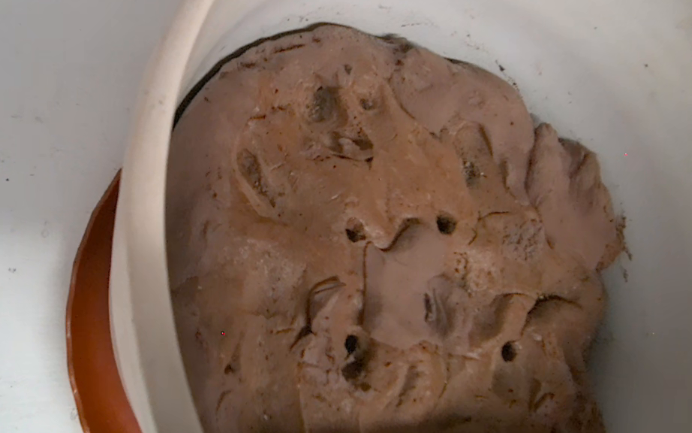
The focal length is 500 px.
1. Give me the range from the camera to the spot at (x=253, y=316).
Roughly 0.148m.
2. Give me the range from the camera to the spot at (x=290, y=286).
Roughly 0.156m.
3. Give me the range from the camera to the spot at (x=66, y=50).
Roughly 0.244m.
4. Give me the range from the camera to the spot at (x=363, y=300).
Roughly 0.169m.
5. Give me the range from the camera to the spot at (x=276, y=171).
Roughly 0.165m.
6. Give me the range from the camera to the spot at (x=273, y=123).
Roughly 0.168m.
